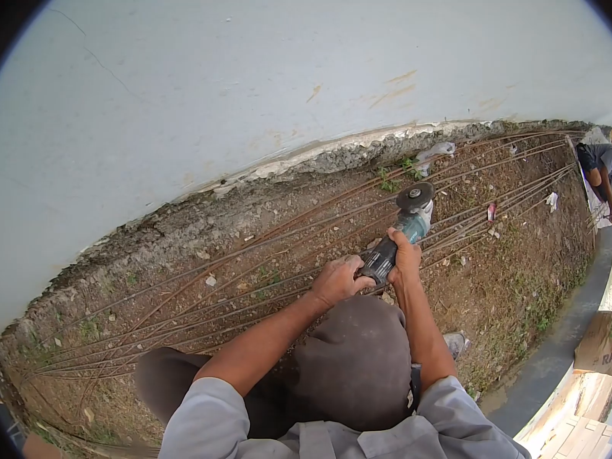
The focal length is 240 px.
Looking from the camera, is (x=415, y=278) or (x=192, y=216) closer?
(x=415, y=278)

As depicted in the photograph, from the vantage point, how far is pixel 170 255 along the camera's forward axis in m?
0.64

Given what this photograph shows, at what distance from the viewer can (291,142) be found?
414mm

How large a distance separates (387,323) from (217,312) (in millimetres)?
526

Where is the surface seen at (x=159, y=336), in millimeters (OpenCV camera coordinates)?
(-487, 341, 609)

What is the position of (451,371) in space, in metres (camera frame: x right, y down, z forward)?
(0.261, 0.252, 0.308)

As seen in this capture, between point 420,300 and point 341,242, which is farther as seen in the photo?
point 341,242

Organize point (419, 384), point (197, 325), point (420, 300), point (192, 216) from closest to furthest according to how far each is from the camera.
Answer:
point (419, 384) < point (420, 300) < point (192, 216) < point (197, 325)

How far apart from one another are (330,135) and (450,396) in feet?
1.68

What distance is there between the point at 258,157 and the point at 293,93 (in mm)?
172

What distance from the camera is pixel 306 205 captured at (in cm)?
68.1

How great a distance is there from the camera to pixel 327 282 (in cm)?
43.2

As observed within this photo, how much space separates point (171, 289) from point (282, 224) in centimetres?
41.4

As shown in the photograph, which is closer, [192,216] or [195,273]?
[192,216]

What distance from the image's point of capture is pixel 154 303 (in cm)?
63.6

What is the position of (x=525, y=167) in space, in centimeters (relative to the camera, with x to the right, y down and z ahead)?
(102.3, -31.6, 71.8)

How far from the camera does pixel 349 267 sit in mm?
432

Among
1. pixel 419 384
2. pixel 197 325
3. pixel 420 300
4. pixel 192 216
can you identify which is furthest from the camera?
pixel 197 325

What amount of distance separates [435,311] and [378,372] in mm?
515

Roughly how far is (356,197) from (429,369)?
1.645 feet

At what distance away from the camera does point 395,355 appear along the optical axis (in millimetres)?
269

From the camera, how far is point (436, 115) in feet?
1.50

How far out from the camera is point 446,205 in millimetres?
680
